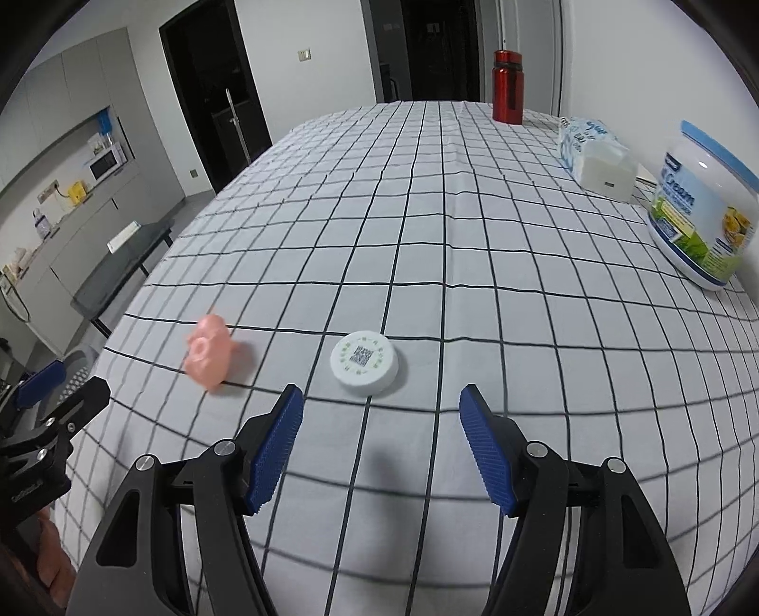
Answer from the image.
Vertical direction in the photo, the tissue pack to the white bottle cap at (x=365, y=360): down.
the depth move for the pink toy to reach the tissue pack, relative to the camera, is farther
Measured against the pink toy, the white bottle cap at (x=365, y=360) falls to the right in the image.
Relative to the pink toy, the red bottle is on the right in the image.
